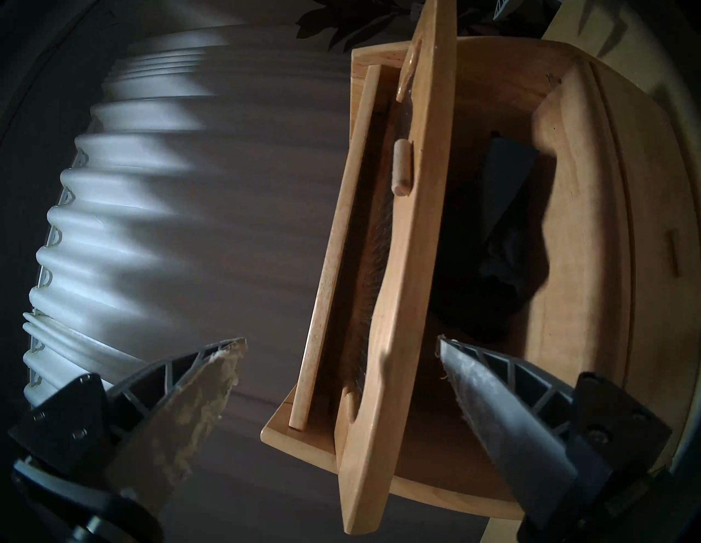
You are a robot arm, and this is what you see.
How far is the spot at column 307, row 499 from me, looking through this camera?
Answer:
around 86.9 cm
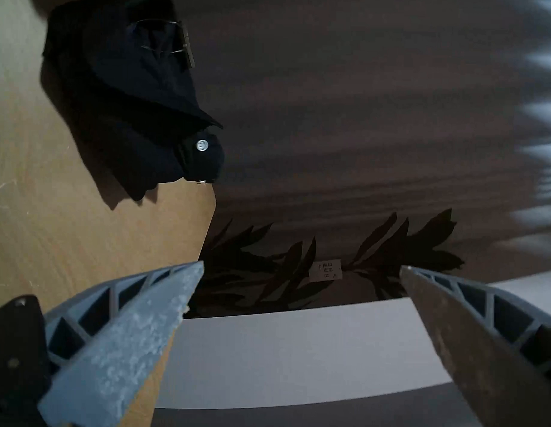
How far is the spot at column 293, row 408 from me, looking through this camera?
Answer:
around 62.0 cm
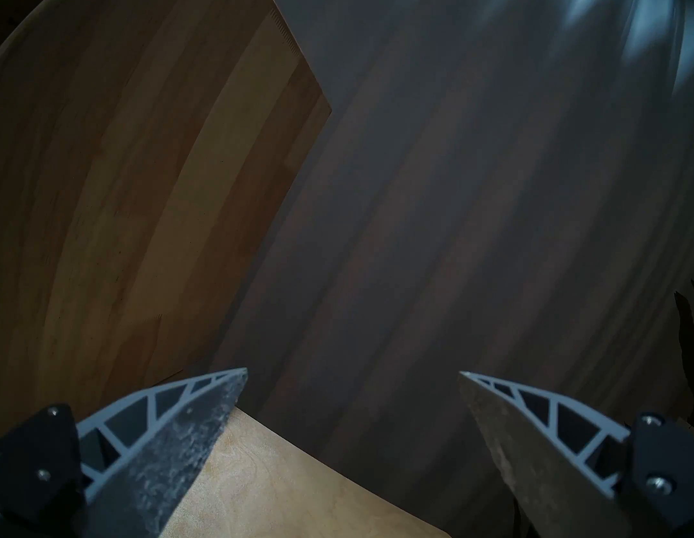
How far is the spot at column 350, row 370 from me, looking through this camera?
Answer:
around 88.6 cm
